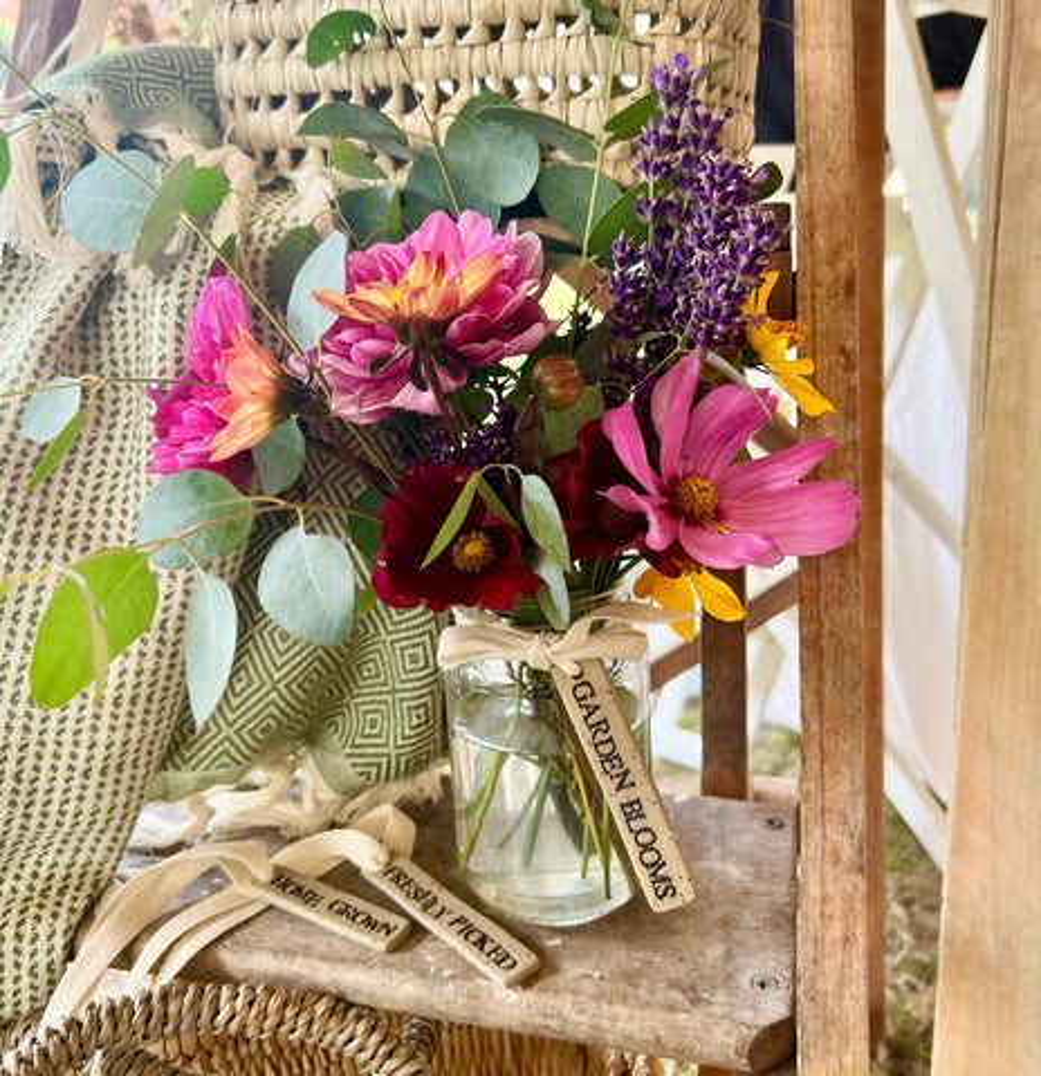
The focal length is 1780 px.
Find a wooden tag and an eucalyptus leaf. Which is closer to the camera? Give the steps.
Wooden tag: pixel (627, 785), depth: about 66.9 cm
Eucalyptus leaf: pixel (75, 622), depth: about 57.0 cm
Compare the depths: 57.0 < 66.9
Answer: eucalyptus leaf
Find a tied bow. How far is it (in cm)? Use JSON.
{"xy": [557, 642], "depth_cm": 66.1}
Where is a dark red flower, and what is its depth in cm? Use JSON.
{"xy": [463, 557], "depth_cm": 61.9}
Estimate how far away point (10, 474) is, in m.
0.74
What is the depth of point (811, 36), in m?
0.66
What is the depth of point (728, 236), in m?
0.60
